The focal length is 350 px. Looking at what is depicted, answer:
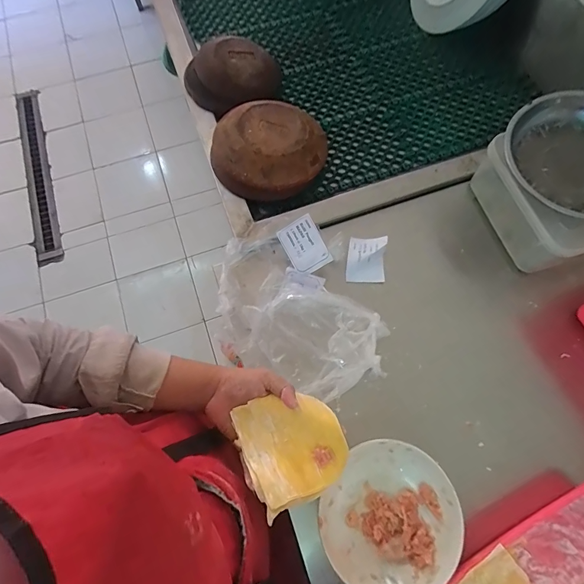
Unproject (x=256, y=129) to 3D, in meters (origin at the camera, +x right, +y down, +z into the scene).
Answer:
(-0.060, -0.275, 0.599)

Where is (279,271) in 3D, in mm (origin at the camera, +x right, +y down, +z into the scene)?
(-19, -34, 571)

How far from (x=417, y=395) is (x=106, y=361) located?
0.421 meters

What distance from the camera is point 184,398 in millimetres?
435

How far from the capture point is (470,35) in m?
0.776

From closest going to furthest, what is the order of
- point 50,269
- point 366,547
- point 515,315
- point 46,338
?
point 46,338
point 366,547
point 515,315
point 50,269

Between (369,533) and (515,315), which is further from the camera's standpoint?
(515,315)

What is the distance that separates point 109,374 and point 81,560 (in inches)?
9.95

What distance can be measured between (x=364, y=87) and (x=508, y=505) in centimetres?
76.3

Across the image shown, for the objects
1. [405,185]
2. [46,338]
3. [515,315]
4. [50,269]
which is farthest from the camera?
[50,269]

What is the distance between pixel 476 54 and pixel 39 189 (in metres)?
1.736

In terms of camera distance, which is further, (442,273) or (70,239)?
(70,239)

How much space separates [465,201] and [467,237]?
0.221 ft

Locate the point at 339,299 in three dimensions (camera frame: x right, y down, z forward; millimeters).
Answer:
(70, 12, 519)

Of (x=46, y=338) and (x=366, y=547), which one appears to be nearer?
(x=46, y=338)

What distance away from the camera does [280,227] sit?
1.894ft

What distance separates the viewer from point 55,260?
149.0 centimetres

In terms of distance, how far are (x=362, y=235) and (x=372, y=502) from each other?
39.7cm

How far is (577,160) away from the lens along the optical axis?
535 millimetres

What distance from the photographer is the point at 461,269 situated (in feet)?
1.965

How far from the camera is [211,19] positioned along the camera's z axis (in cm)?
80.6

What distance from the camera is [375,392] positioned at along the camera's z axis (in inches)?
20.82

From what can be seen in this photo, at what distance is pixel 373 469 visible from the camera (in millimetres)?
475
